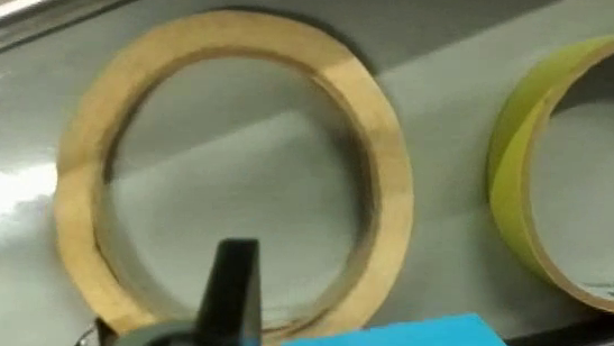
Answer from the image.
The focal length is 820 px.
Locate a yellow tape roll and estimate the distance from the camera (centimetres). If something is missing from the image, reply "unknown". <515, 163>, 23 cm
What's the camera's distance to point <161, 276> (centimetres)? Round it. 24 cm
What distance separates point <269, 311> from the camera (centimetres)? Round it. 25 cm
